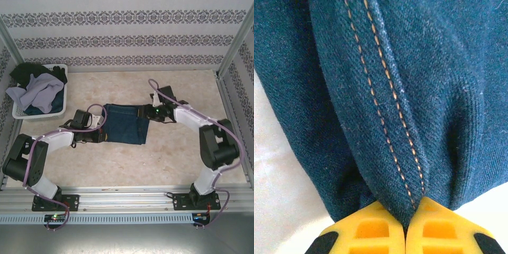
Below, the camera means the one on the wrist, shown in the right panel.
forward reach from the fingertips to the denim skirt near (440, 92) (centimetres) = 0.9
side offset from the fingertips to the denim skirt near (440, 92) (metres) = right: 0.013
